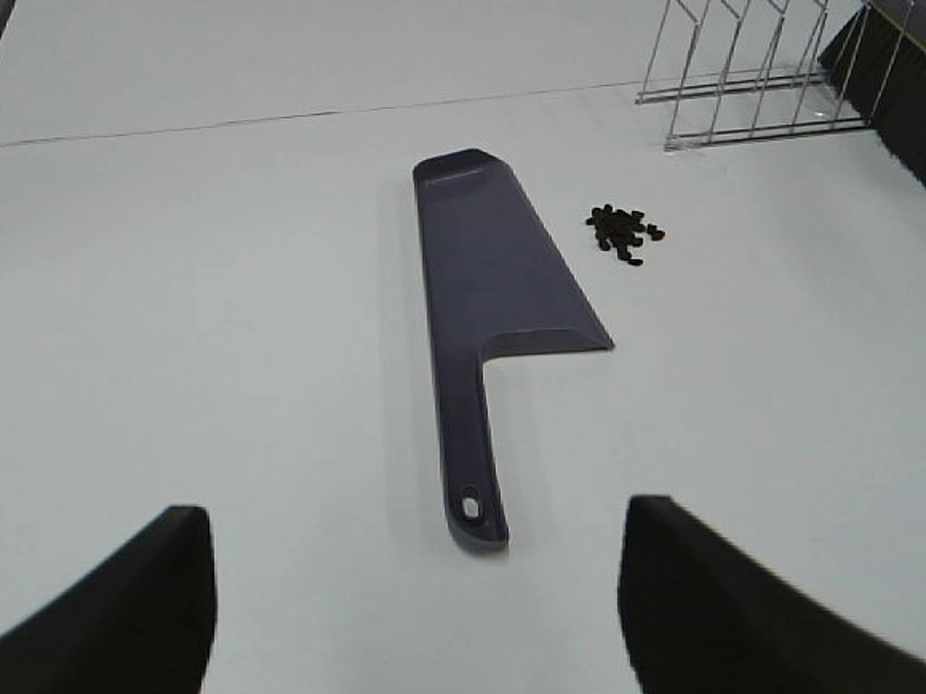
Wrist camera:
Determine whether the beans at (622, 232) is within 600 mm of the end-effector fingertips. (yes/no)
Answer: Yes
